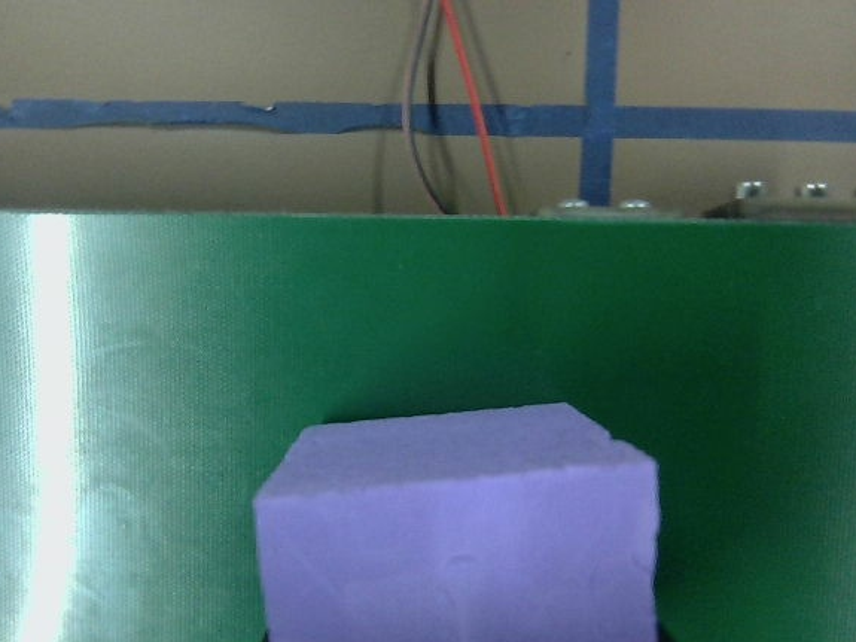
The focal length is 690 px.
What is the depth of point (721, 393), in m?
0.158
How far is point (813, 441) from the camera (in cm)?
15.9
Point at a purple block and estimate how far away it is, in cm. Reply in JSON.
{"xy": [456, 562], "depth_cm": 11.2}
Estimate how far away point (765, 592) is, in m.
0.162
